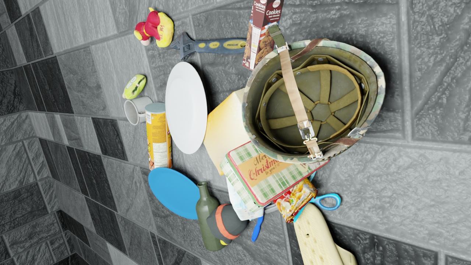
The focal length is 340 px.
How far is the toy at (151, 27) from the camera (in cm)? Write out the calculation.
Edge pixels: (133, 31), (174, 31)
True size across the view: about 10.9 cm
Size in pixels = 174 - 133 = 41 px
Distance from the camera = focal length * true size / size in pixels = 340 * 10.9 / 41 = 90.4 cm
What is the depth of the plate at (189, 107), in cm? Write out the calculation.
Edge pixels: (186, 61), (186, 153)
True size across the view: about 24.2 cm
Size in pixels = 153 - 61 = 92 px
Distance from the camera = focal length * true size / size in pixels = 340 * 24.2 / 92 = 89.4 cm
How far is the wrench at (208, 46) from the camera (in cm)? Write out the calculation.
Edge pixels: (170, 44), (244, 52)
True size across the view: about 17.6 cm
Size in pixels = sqrt((244 - 170)^2 + (52 - 44)^2) = 74 px
Distance from the camera = focal length * true size / size in pixels = 340 * 17.6 / 74 = 80.9 cm
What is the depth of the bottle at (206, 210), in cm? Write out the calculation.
Edge pixels: (203, 181), (214, 251)
True size across the view: about 21.0 cm
Size in pixels = sqrt((214 - 203)^2 + (251 - 181)^2) = 71 px
Distance from the camera = focal length * true size / size in pixels = 340 * 21.0 / 71 = 100.6 cm
